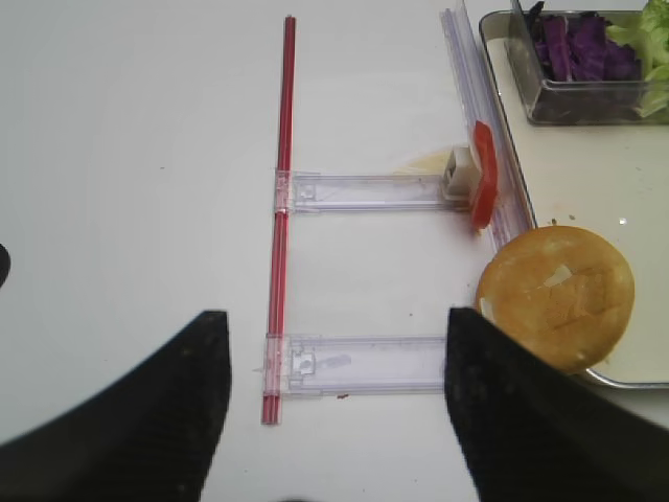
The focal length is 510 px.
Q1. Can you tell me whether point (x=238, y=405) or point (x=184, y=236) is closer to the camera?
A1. point (x=238, y=405)

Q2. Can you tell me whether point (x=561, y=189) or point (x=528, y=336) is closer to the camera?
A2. point (x=528, y=336)

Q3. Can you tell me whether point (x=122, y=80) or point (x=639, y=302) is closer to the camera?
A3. point (x=639, y=302)

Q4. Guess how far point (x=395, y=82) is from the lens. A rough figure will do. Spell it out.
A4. four hundred eighty-one millimetres

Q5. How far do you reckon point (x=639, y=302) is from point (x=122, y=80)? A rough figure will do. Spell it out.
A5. four hundred sixty-six millimetres

